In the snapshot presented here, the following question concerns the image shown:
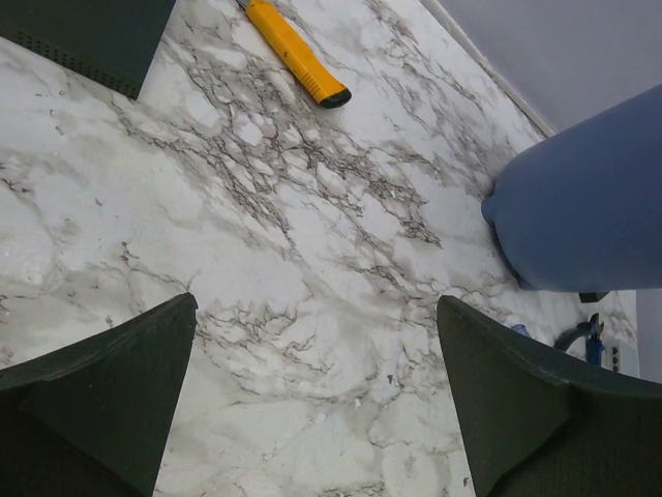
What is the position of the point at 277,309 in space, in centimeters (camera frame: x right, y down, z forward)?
(-4.8, 4.7, 34.4)

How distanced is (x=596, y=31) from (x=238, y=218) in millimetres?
588

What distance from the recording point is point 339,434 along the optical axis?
355 mm

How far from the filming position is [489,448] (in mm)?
101

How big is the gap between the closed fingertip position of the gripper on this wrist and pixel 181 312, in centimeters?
4.7

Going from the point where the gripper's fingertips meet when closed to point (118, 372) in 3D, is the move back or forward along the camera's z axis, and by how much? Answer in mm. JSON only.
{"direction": "back", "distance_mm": 53}

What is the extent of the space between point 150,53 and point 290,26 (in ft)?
0.488

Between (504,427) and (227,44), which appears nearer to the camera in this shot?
(504,427)

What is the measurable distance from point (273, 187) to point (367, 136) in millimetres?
141

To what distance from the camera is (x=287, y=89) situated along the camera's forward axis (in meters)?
0.393

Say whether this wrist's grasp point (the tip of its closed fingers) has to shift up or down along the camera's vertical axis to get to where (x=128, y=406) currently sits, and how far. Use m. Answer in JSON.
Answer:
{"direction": "down", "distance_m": 0.019}

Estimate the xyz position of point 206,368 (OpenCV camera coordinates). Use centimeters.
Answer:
(-9.5, 8.5, 30.0)

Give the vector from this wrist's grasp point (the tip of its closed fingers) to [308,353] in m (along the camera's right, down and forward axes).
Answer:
(-0.016, 0.068, 0.203)

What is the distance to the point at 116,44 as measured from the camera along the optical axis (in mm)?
283

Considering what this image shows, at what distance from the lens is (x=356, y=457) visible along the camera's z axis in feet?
1.182

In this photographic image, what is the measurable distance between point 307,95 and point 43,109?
8.88 inches

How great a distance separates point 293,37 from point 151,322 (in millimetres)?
354

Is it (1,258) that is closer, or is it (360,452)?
(1,258)

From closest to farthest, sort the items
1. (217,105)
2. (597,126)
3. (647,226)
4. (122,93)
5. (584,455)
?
1. (584,455)
2. (122,93)
3. (217,105)
4. (647,226)
5. (597,126)

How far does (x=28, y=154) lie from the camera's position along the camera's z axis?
261 millimetres

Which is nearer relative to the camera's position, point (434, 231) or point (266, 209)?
point (266, 209)

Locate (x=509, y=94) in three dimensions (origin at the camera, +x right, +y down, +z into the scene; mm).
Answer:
(296, -268, 679)

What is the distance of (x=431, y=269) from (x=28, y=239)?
1.219 feet

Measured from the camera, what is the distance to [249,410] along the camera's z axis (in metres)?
0.313

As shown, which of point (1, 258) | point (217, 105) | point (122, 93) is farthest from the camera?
point (217, 105)

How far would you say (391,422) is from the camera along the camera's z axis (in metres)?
0.390

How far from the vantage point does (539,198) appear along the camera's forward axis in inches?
18.60
